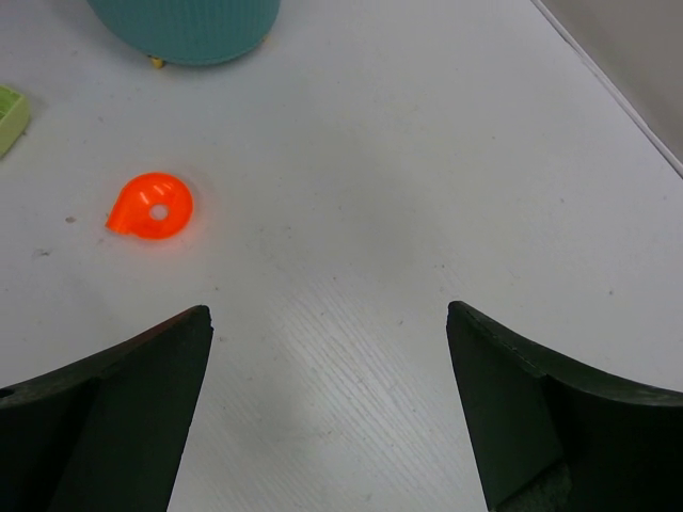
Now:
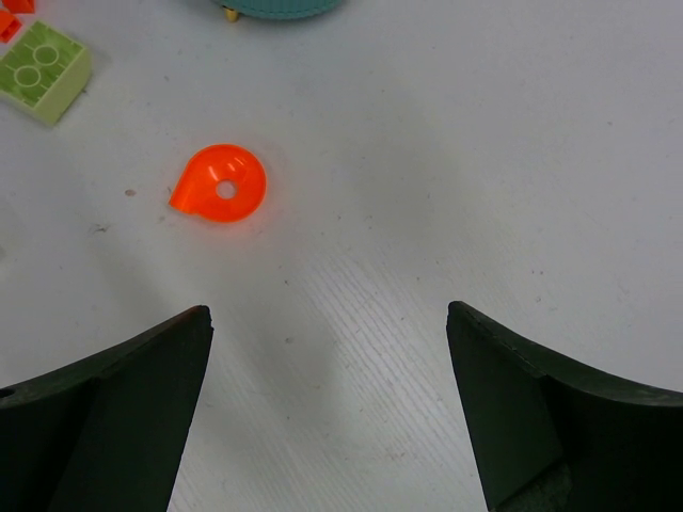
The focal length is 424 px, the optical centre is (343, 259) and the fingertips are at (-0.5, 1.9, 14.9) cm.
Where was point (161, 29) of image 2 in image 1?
[94, 77]
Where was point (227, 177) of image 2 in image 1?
[158, 201]
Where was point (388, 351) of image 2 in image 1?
[312, 343]
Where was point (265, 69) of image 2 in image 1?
[190, 107]
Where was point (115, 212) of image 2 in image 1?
[57, 238]
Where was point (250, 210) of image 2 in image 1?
[180, 227]
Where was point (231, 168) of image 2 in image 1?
[161, 193]
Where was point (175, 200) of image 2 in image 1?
[111, 223]
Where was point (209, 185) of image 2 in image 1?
[142, 208]
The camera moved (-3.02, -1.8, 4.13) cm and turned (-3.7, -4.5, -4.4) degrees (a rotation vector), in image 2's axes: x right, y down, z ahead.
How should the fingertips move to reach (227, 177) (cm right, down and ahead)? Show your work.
Match in image 1: (158, 201)
Lens distortion: small
Without the rotation = (158, 201) rotated by (3.7, 4.5, 4.4) degrees = (200, 162)
Shift in x = 200 - 227 = -27 px
Pixels from centre = 200 - 343 = -143 px
Depth = (focal length * move right - pixels from centre * move ahead) / shift = (424 * (-3.02) - (-143) * 4.13) / (-27) = (-1280.48 - (-590.59)) / (-27) = -689.89 / (-27) = 25.6 cm
Right of the camera = (x - centre x) * depth / focal length = (227 - 343) * 25.6 / 424 = -7.0 cm
Down from the camera = (y - centre y) * depth / focal length = (177 - 259) * 25.6 / 424 = -5.0 cm
Offset = (right, down, depth) - fingertips = (-7.0, -5.0, 25.6) - (-0.5, 1.9, 14.9) = (-6.5, -6.9, 10.7) cm
Between the fingers? no
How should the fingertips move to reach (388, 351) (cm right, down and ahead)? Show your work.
Match in image 1: (312, 343)
Lens distortion: small
Without the rotation = (312, 343) rotated by (3.7, 4.5, 4.4) degrees = (340, 313)
Shift in x = 340 - 388 = -48 px
Pixels from centre = 340 - 343 = -3 px
Depth = (focal length * move right - pixels from centre * move ahead) / shift = (424 * (-3.02) - (-3) * 4.13) / (-48) = (-1280.48 - (-12.39)) / (-48) = -1268.09 / (-48) = 26.4 cm
Right of the camera = (x - centre x) * depth / focal length = (388 - 343) * 26.4 / 424 = 2.8 cm
Down from the camera = (y - centre y) * depth / focal length = (351 - 259) * 26.4 / 424 = 5.7 cm
Offset = (right, down, depth) - fingertips = (2.8, 5.7, 26.4) - (-0.5, 1.9, 14.9) = (3.3, 3.8, 11.5) cm
Between the fingers? no
